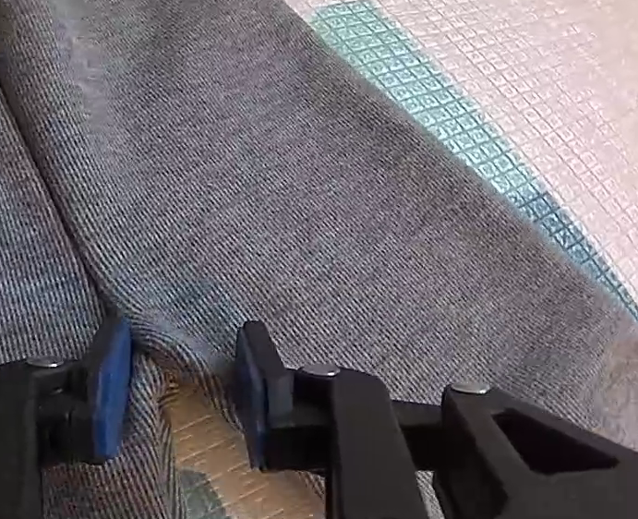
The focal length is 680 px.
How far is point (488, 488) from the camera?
0.074m

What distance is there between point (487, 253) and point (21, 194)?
14.2 cm

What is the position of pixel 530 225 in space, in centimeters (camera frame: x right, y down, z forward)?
(7.1, -1.0, 22.4)

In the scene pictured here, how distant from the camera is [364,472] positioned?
0.245ft

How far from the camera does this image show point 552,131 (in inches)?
10.98

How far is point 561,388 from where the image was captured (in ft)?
0.584

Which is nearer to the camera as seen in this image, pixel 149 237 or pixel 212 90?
pixel 149 237

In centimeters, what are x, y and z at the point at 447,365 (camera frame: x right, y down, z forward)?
(3.4, 2.8, 17.7)

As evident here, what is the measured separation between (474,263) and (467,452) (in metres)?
0.134

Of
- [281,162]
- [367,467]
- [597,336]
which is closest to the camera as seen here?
[367,467]

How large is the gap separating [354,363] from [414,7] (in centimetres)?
19.7

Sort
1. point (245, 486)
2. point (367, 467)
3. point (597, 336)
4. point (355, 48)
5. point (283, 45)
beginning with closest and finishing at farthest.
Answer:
1. point (367, 467)
2. point (245, 486)
3. point (597, 336)
4. point (283, 45)
5. point (355, 48)

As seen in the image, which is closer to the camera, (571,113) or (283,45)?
(283,45)

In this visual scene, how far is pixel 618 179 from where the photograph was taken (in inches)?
10.75

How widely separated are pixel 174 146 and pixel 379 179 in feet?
0.217

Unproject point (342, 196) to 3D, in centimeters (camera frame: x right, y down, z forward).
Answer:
(0.7, -1.9, 21.4)

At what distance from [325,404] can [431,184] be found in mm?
136

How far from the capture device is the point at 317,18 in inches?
10.94

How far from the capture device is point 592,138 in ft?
0.931

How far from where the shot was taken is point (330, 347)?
0.171 metres

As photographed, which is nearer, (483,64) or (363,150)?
(363,150)

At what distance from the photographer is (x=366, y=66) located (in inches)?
10.51

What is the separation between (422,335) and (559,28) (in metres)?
0.226
